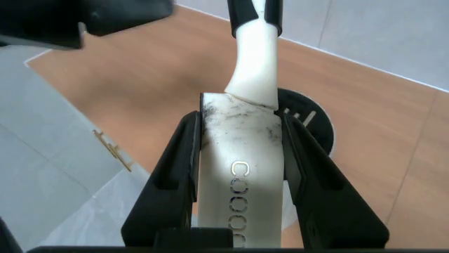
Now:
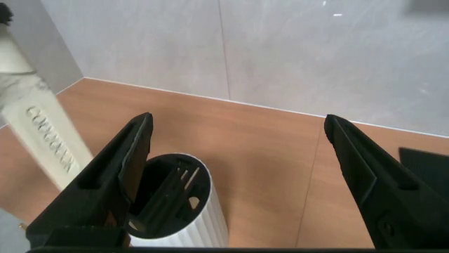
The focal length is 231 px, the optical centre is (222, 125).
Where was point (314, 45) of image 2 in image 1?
out of view
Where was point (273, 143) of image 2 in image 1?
[368, 106]
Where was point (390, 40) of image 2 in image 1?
out of view
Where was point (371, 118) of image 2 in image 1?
out of view
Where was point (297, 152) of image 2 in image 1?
[397, 123]
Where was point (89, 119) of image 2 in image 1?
[160, 42]
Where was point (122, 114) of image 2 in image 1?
[194, 43]
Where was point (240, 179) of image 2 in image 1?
hidden
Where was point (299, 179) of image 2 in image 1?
[397, 154]
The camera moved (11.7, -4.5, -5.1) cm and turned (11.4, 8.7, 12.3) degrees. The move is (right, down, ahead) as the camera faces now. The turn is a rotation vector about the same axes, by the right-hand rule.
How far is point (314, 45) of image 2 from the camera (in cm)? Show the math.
Match in image 1: out of view, so can't triangulate
Estimated depth ~ 57.1 cm
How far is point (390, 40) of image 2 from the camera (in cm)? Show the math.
Match in image 1: out of view, so can't triangulate
Estimated depth ~ 49.9 cm
